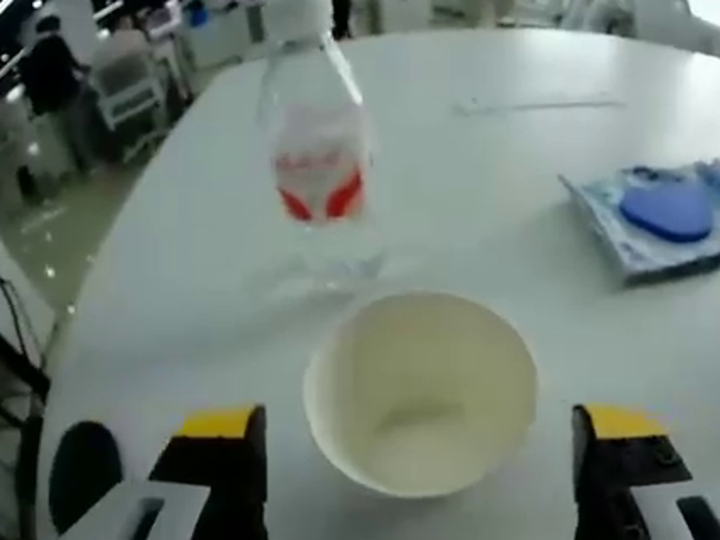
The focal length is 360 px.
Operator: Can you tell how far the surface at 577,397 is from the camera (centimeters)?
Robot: Somewhere near 15.6 cm.
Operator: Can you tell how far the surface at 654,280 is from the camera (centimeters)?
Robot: Somewhere near 19.1 cm.
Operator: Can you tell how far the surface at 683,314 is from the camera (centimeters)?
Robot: Somewhere near 16.7 cm.
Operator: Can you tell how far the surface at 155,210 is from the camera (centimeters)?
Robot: Somewhere near 36.0 cm.
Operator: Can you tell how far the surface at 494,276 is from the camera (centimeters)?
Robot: Somewhere near 22.3 cm.
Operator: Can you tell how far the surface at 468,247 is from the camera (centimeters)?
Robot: Somewhere near 24.4 cm.
